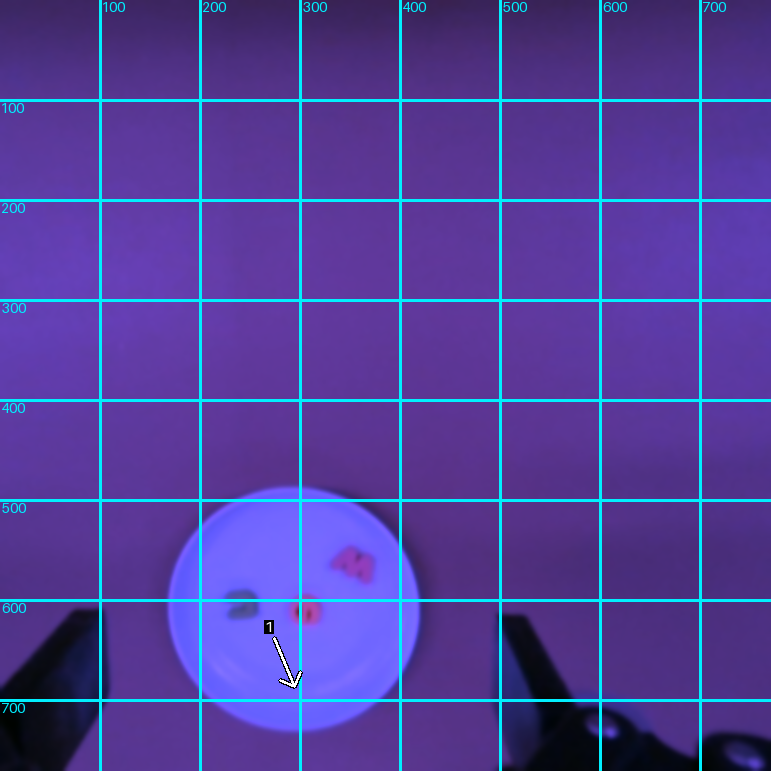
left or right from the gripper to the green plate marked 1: Left
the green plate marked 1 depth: 538 millimetres
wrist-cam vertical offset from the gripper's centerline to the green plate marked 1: 226 millimetres down
